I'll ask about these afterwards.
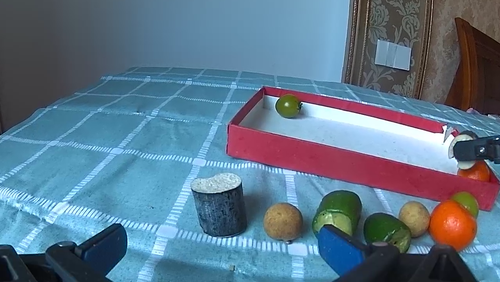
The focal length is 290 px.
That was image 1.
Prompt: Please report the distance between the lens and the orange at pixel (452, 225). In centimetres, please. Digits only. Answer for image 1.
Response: 16.3

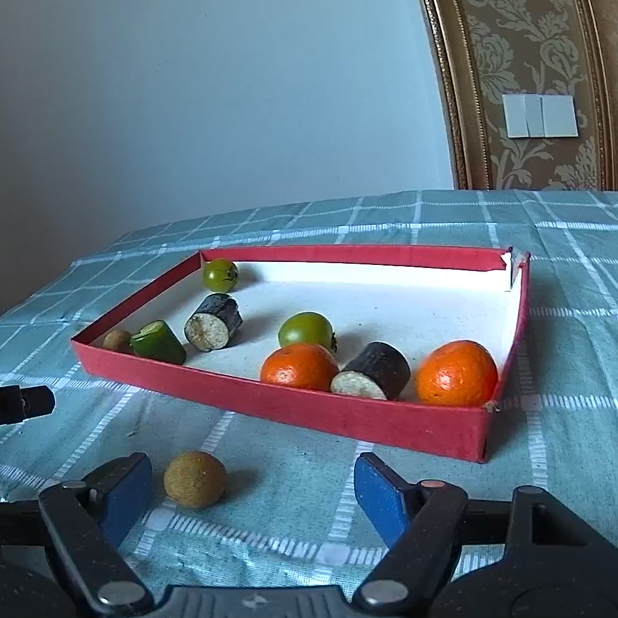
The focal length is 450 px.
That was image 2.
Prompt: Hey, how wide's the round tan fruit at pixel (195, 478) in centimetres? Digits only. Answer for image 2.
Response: 3.1

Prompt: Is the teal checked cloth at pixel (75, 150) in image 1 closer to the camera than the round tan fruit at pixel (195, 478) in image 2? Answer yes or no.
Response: no

